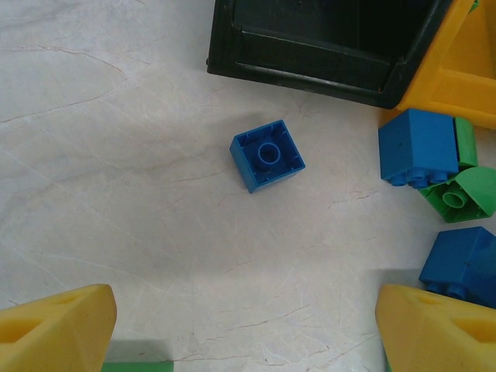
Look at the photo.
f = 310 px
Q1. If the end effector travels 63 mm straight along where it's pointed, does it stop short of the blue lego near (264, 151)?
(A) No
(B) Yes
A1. B

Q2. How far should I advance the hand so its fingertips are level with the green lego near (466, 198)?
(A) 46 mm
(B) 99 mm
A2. B

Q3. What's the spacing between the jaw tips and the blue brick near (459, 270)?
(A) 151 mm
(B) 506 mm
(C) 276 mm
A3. A

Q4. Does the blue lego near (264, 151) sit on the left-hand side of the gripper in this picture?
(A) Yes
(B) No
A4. B

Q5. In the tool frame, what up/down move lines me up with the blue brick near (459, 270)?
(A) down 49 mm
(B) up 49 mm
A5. A

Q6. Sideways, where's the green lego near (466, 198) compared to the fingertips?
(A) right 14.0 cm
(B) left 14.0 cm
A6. A

